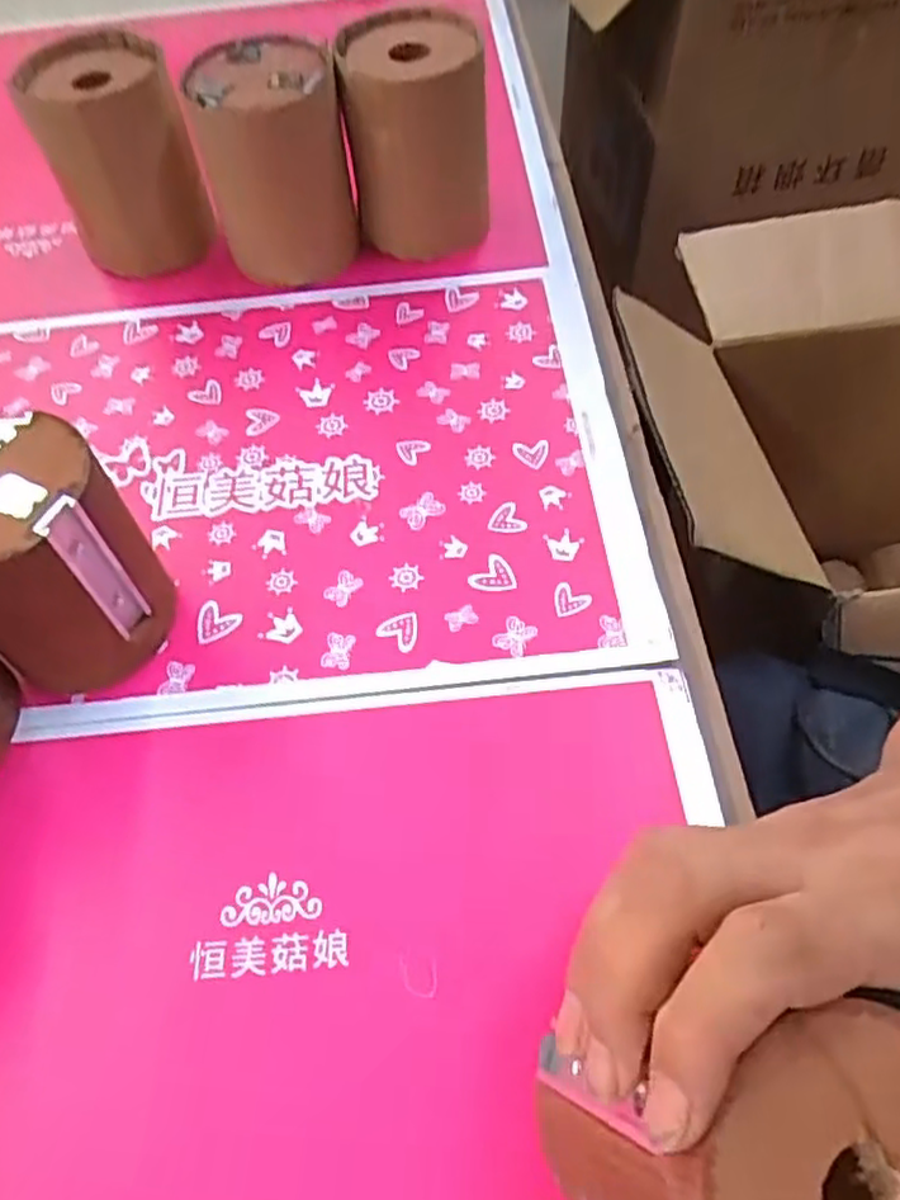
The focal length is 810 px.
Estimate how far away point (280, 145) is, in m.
0.440
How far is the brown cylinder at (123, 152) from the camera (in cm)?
50.5
